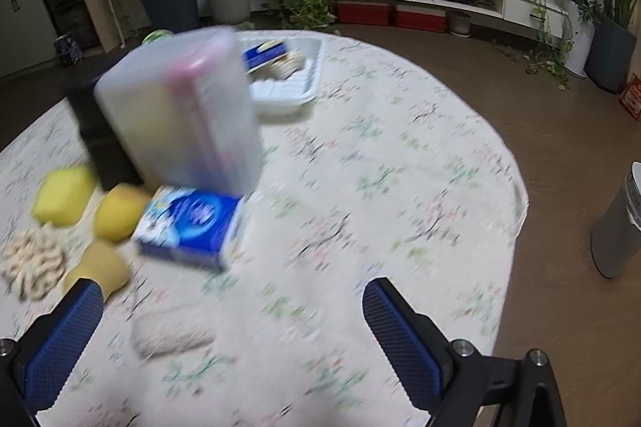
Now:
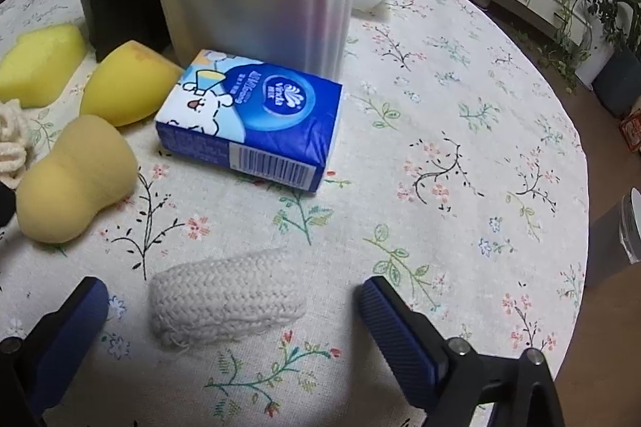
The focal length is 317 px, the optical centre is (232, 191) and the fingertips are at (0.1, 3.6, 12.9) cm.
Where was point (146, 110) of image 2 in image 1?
[131, 229]
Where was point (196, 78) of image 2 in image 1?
[154, 208]
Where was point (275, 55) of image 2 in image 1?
[201, 184]
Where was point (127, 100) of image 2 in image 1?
[118, 225]
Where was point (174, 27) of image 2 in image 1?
[142, 172]
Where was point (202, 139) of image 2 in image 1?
[156, 248]
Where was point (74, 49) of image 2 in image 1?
[86, 184]
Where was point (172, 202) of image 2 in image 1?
[148, 283]
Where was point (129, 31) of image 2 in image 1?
[119, 172]
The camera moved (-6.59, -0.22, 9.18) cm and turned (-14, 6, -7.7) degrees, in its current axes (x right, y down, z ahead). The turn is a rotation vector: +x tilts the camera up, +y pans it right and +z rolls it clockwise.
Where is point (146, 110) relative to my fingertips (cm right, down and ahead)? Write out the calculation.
Match in image 1: (131, 229)
Lens distortion: small
With the camera's turn undone = (131, 229) rotated by (14, -6, 7.7) degrees = (93, 134)
Disparity in x = 93 - 146 = -53 px
Pixels from centre = 93 - 232 = -139 px
Depth = (focal length * move right - pixels from centre * move ahead) / disparity = (317 * (-6.59) - (-139) * 9.18) / (-53) = (-2089.03 - (-1276.02)) / (-53) = -813.01 / (-53) = 15.3 cm
Right of the camera: about -4.3 cm
Down from the camera: about -4.1 cm
Offset = (right, down, depth) - fingertips = (-4.3, -4.1, 15.3) - (0.1, 3.6, 12.9) = (-4.4, -7.7, 2.4) cm
Would the fingertips close on that exact spot? no
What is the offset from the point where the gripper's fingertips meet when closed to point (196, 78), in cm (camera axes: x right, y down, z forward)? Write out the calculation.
Match in image 1: (154, 208)
Lens distortion: small
With the camera's turn undone = (154, 208) rotated by (14, -6, 7.7) degrees = (119, 116)
Disparity in x = 119 - 196 = -77 px
Pixels from centre = 119 - 232 = -113 px
Depth = (focal length * move right - pixels from centre * move ahead) / disparity = (317 * (-6.59) - (-113) * 9.18) / (-77) = (-2089.03 - (-1037.34)) / (-77) = -1051.69 / (-77) = 13.7 cm
Right of the camera: about -1.6 cm
Down from the camera: about -5.1 cm
Offset = (right, down, depth) - fingertips = (-1.6, -5.1, 13.7) - (0.1, 3.6, 12.9) = (-1.7, -8.7, 0.8) cm
Would the fingertips close on that exact spot? no
